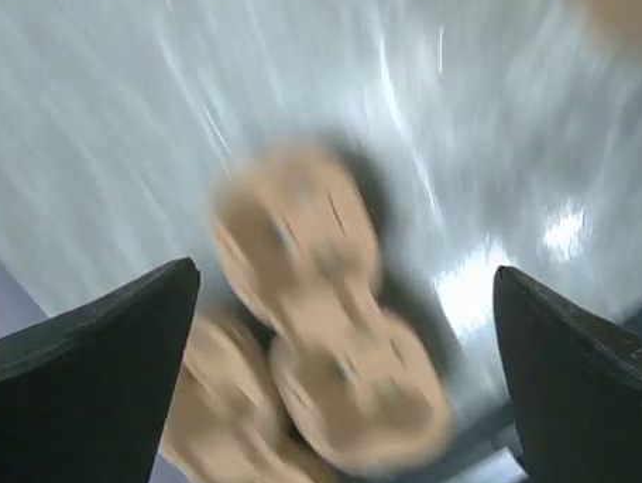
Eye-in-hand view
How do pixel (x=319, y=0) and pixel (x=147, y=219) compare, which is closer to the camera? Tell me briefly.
Pixel (x=319, y=0) is nearer.

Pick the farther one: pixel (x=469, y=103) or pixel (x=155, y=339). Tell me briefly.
Pixel (x=469, y=103).

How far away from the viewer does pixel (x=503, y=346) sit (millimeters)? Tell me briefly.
Roughly 138 mm.

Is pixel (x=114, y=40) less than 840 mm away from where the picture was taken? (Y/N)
Y

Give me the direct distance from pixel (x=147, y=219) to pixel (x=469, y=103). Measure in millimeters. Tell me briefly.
About 254 mm, straight-line.

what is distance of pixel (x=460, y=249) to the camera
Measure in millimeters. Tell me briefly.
I'd estimate 363 mm.

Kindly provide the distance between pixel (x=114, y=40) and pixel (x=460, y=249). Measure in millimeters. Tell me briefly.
Looks like 287 mm.

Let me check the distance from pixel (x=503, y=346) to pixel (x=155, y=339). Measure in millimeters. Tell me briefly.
Close to 83 mm.

